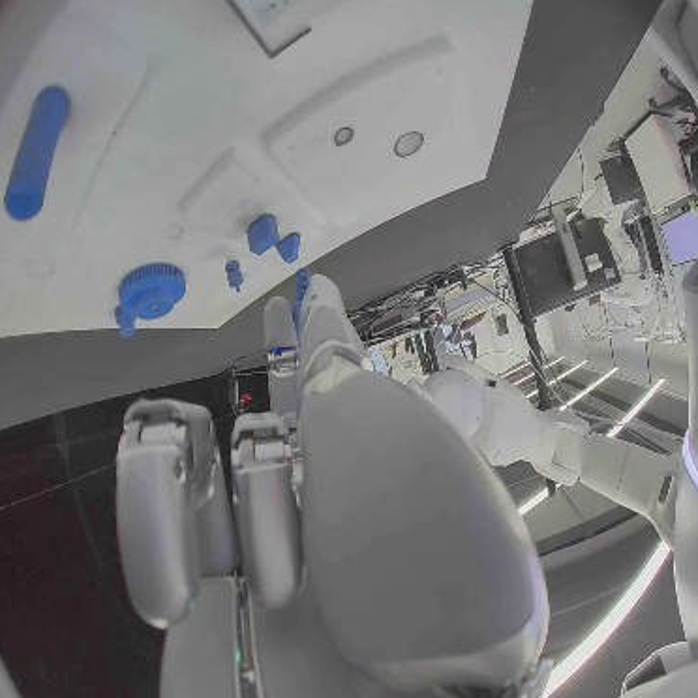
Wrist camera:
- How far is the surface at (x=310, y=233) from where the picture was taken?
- Roughly 9.5 in.
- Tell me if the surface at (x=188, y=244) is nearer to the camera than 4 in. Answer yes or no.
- No.
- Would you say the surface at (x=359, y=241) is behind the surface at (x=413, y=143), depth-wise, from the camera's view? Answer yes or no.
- Yes.
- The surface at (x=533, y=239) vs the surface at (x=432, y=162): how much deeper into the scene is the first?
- Roughly 35.1 in.
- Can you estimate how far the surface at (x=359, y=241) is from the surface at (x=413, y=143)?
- Roughly 5.9 in.
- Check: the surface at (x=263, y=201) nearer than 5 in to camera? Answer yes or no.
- No.
